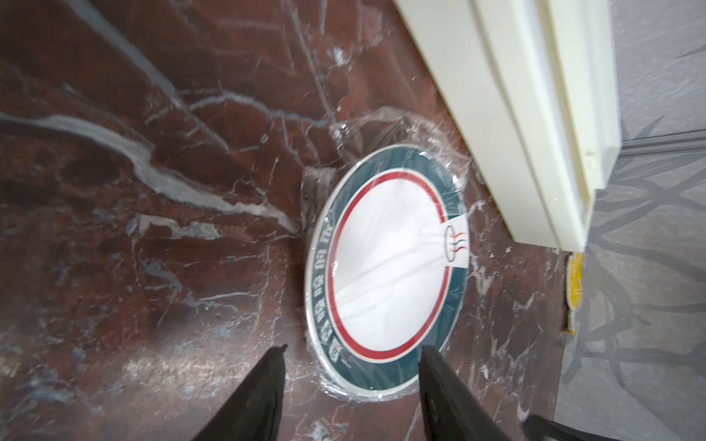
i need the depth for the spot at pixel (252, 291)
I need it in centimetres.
14.4 cm

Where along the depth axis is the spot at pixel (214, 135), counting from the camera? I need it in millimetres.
128 mm

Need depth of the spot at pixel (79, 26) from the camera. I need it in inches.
3.9 in

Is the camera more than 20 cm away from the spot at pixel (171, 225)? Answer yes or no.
no

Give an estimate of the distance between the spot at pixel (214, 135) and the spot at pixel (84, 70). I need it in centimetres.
4.9 cm

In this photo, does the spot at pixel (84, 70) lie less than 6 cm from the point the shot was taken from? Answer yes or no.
no

